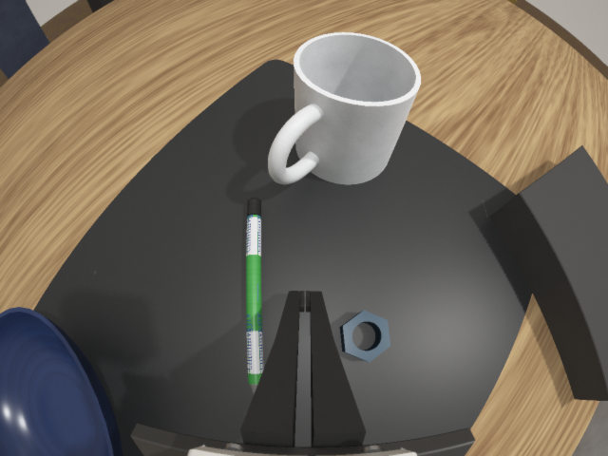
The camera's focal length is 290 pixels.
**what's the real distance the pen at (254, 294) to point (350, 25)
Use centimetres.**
Approximately 32.2 cm

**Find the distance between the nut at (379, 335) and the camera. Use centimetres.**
Approximately 15.2 cm

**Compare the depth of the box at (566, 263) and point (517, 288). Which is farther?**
Point (517, 288)

